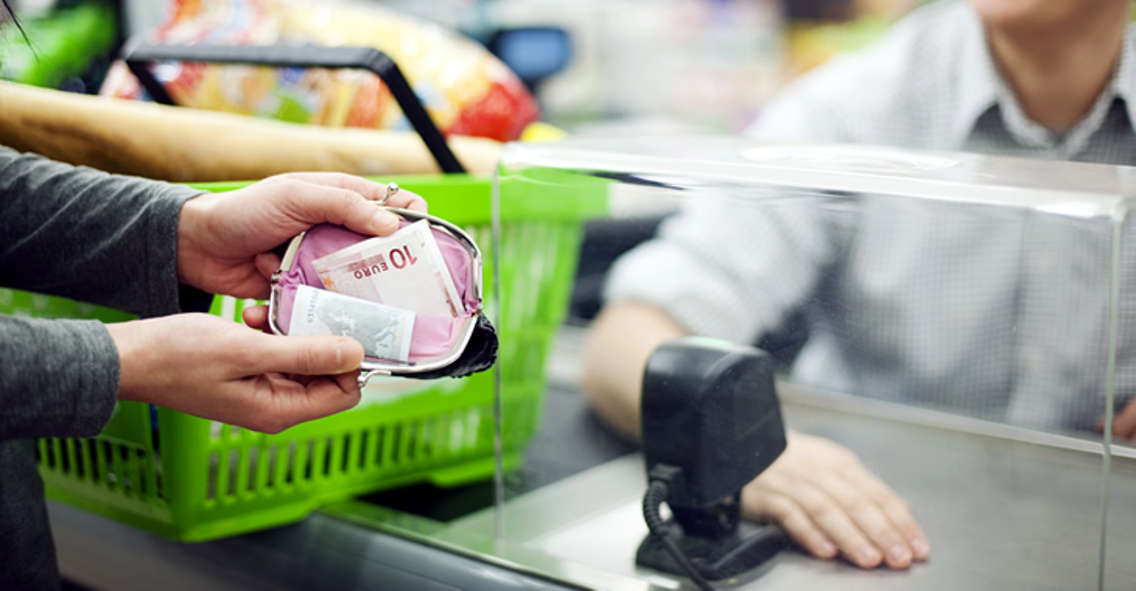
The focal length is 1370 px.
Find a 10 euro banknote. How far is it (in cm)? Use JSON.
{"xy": [396, 272], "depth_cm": 79.6}
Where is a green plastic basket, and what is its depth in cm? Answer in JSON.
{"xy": [355, 440], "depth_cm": 110.4}
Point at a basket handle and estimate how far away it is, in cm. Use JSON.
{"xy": [296, 58], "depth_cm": 107.5}
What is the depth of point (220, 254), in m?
0.852
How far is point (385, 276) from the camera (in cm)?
79.6
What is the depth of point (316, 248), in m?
0.815
